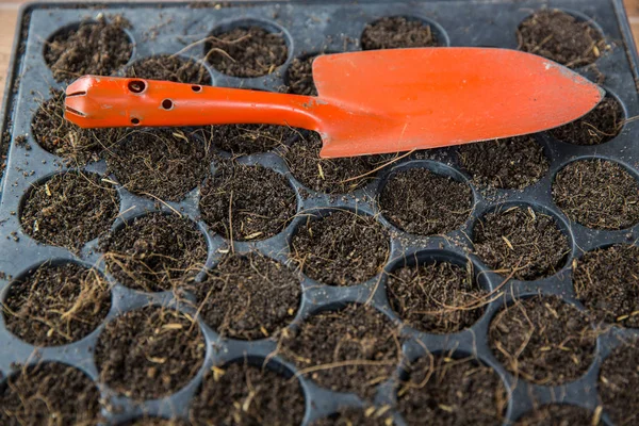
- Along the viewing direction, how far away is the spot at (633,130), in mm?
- Close to 498 mm.
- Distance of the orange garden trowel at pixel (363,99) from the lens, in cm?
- Maybe 48.5 cm.
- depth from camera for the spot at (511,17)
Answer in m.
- Its depth is about 0.539 m.
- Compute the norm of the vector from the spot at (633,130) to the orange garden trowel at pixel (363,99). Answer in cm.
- That's roughly 13.4 cm.
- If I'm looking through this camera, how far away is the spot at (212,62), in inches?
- Approximately 20.5 in.
